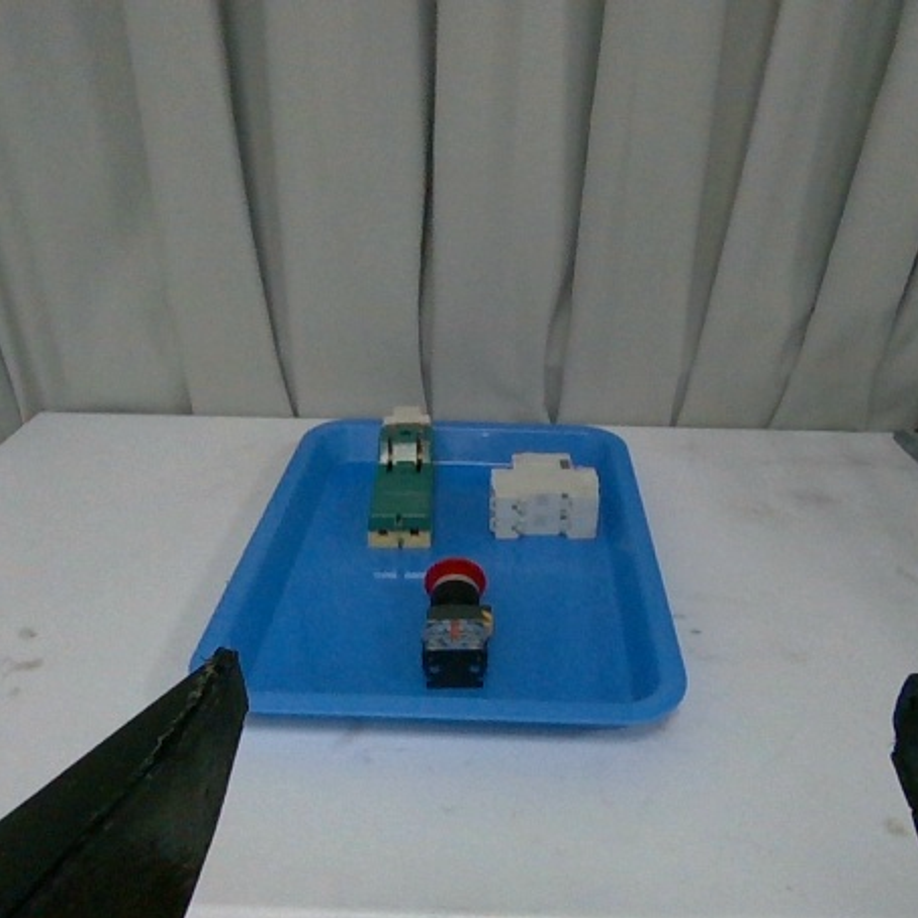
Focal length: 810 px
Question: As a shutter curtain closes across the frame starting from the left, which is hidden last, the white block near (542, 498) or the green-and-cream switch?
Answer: The white block

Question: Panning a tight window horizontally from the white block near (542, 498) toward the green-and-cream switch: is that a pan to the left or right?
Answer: Left

